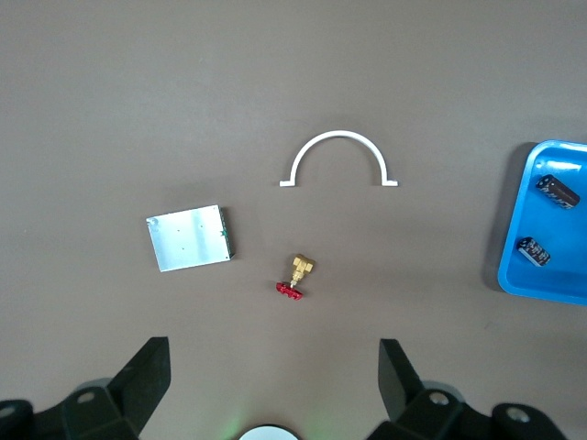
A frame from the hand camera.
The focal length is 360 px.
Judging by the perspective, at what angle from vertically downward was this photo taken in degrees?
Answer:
10
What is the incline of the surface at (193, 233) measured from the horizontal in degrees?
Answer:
1
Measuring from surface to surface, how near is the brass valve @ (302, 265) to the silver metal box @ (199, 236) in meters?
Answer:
0.106
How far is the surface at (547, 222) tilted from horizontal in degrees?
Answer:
0
